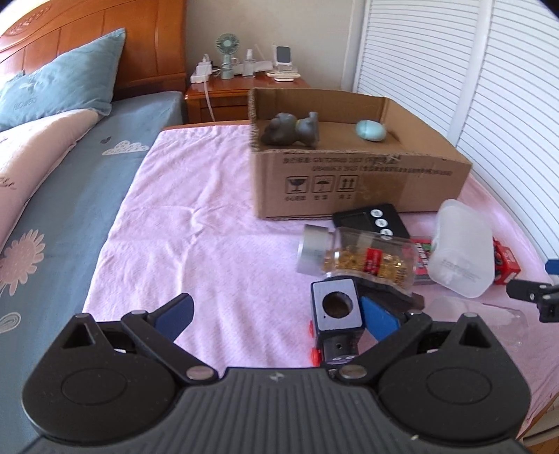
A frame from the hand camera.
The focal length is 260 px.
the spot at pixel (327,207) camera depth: 25 centimetres
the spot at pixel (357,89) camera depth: 116 centimetres
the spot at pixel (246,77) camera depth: 96 centimetres
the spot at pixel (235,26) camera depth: 89 centimetres
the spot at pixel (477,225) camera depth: 19 centimetres
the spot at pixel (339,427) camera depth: 4 centimetres
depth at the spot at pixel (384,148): 36 centimetres
